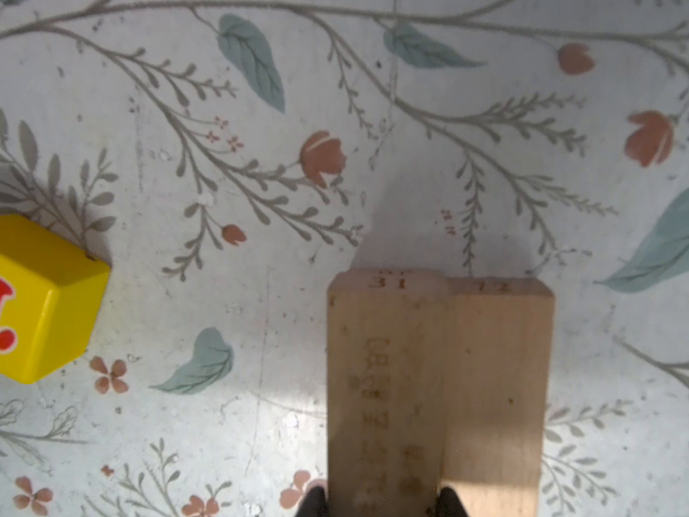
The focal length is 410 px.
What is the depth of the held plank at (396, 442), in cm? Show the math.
Real size ≈ 2.4 cm
Edge pixels: (328, 441), (444, 444)
Size in the image = √((444 − 328)² + (444 − 441)²) = 116 px
Depth = focal length × real size ÷ size in the image = 410 × 2.4 ÷ 116 = 8.5 cm
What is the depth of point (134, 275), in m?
0.114
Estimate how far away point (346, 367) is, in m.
0.082
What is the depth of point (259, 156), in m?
0.104
